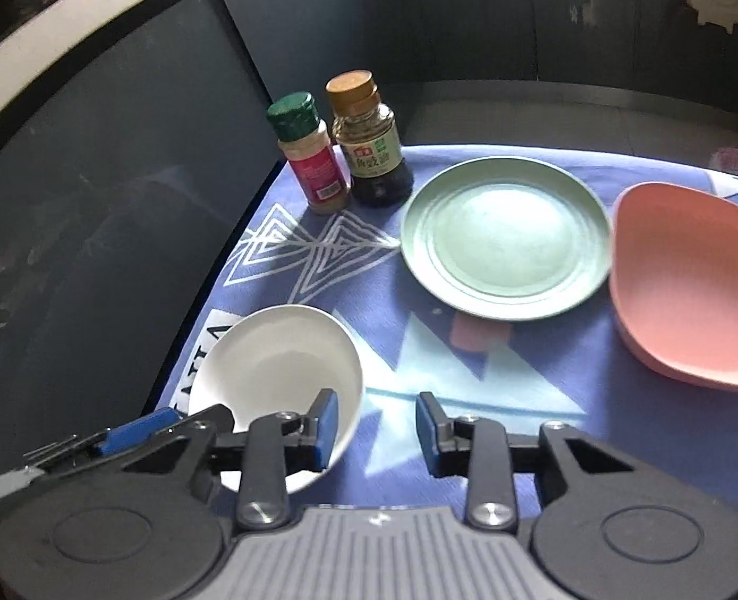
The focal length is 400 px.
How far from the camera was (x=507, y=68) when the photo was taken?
3.472 feet

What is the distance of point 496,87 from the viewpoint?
1133 millimetres

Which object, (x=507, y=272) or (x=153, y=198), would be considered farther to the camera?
(x=153, y=198)

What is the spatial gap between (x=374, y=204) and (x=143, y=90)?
0.919 ft

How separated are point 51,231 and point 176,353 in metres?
0.210

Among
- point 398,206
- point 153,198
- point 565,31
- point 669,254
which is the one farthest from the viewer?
point 565,31

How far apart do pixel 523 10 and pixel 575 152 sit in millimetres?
985

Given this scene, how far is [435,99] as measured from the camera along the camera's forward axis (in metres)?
1.232

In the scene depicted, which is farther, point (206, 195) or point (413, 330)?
point (206, 195)

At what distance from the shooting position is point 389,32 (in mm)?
866

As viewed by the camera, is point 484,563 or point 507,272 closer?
point 484,563

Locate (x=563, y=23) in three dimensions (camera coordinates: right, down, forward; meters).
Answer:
(0.570, -0.823, 0.848)

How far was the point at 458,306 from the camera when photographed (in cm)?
22.3

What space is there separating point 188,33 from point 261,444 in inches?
18.54

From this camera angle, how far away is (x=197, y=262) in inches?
17.41

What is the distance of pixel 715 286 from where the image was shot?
18.3 cm

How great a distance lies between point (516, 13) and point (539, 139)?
1.333 feet

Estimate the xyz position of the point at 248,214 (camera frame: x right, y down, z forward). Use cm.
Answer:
(-16.7, -11.9, 52.5)

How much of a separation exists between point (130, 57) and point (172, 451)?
402 mm

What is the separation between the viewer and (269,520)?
2.11 inches

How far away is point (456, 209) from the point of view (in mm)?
276

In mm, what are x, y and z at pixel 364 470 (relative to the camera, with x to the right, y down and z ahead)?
(-3, 90, 195)

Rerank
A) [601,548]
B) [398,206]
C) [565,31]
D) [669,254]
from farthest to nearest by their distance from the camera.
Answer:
[565,31], [398,206], [669,254], [601,548]
